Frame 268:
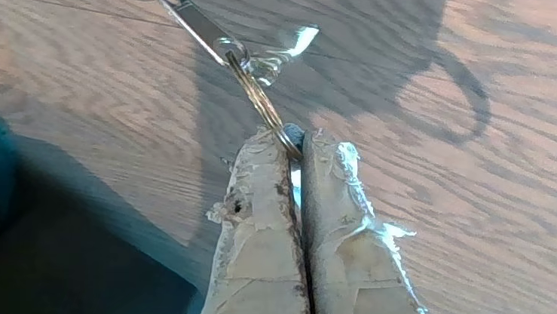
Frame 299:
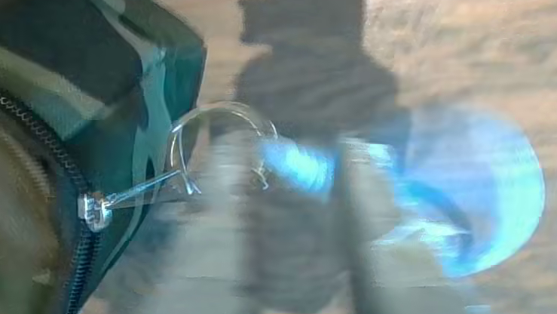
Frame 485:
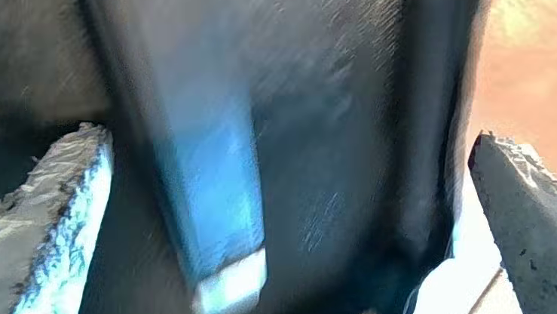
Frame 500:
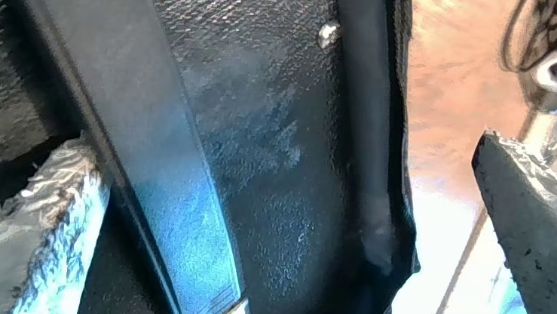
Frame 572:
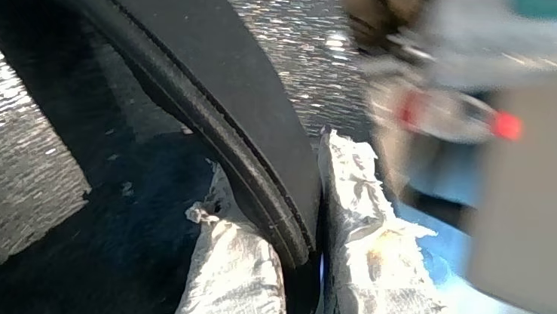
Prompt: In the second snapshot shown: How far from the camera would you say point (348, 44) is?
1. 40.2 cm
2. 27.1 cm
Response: 2

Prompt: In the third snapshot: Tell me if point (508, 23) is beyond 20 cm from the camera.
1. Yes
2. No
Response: 1

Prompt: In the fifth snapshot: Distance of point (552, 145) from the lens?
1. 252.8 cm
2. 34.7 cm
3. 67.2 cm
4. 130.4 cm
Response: 3

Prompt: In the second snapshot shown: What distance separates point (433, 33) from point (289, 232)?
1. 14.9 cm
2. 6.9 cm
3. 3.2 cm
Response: 1

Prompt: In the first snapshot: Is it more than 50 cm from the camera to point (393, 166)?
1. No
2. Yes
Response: 1

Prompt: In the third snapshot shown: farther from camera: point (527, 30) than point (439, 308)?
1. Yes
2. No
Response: 2

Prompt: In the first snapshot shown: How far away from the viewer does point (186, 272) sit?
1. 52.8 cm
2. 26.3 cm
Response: 1

